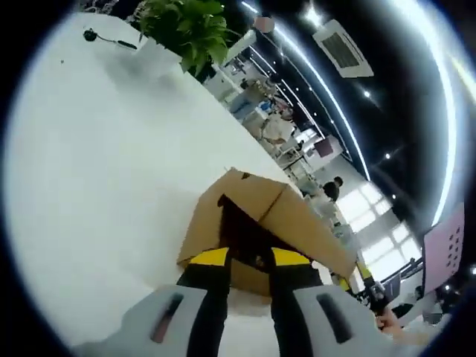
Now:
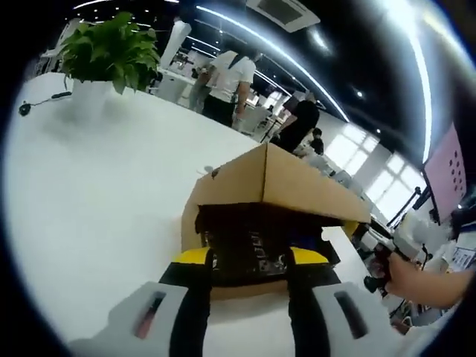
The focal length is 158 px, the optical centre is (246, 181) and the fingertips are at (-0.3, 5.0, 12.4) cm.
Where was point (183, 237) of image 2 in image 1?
[195, 215]
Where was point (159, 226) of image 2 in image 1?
[178, 194]
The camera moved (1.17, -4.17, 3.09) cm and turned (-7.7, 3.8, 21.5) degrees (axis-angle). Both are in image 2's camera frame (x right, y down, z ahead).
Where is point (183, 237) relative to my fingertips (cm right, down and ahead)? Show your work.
Match in image 1: (195, 215)
Lens distortion: too large to triangulate
Depth by eye ≈ 21.8 cm
Right of the camera ≈ -9.8 cm
Down from the camera ≈ 8.7 cm
Offset = (right, down, depth) - fingertips = (-9.8, 8.7, 21.8) - (-0.3, 5.0, 12.4) = (-9.5, 3.7, 9.4) cm
Would the fingertips close on that exact spot? no
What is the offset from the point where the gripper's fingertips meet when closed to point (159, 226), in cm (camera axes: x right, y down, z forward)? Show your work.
Match in image 1: (178, 194)
Lens distortion: too large to triangulate
Depth by eye ≈ 22.4 cm
Right of the camera ≈ -14.5 cm
Down from the camera ≈ 7.5 cm
Offset = (right, down, depth) - fingertips = (-14.5, 7.5, 22.4) - (-0.3, 5.0, 12.4) = (-14.2, 2.5, 10.0) cm
Would the fingertips close on that exact spot? no
